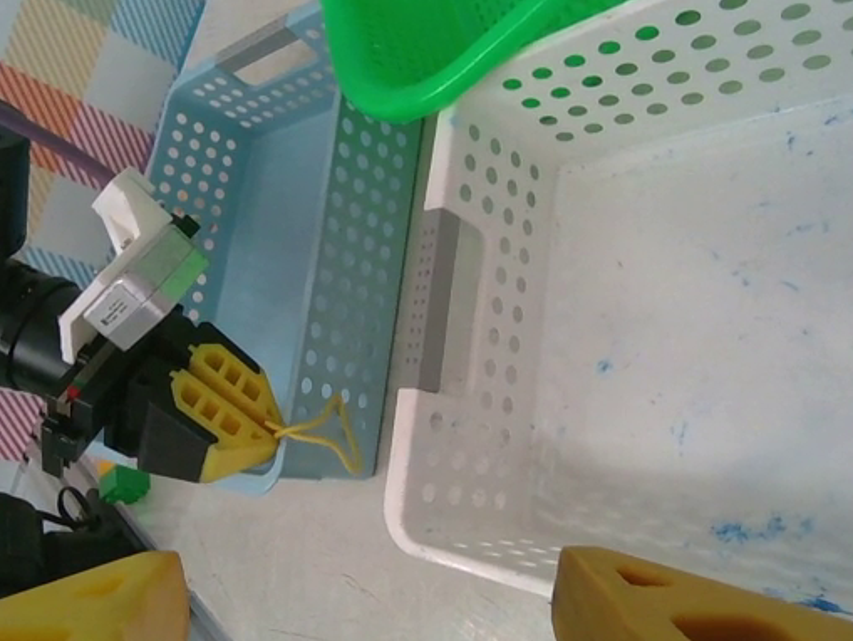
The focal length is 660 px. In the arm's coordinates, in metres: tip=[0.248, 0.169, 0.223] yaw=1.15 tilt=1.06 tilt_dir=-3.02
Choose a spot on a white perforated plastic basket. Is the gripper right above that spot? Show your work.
White perforated plastic basket: pixel (434, 487)
Where the gripper would land: (763, 592)
Offset right in the picture ≈ -0.099 m
Offset up in the picture ≈ 0.042 m
Picture right, in the arm's axes = (cos(yaw), sin(yaw)) = (cos(1.15), sin(1.15)) = (0.408, 0.913)
Picture up, in the arm's axes = (-sin(yaw), cos(yaw)) = (-0.913, 0.408)
Move = offset right * picture right + offset up * picture up = -0.099 * (0.408, 0.913) + 0.042 * (-0.913, 0.408) = (-0.079, -0.073) m
Target = tip + move = (0.248, 0.169) + (-0.079, -0.073) = (0.169, 0.096) m
Length of the move = sqrt((-0.079)^2 + (-0.073)^2) = 0.108 m
Lined up (within 0.02 m)? 0.108 >= 0.02, so no
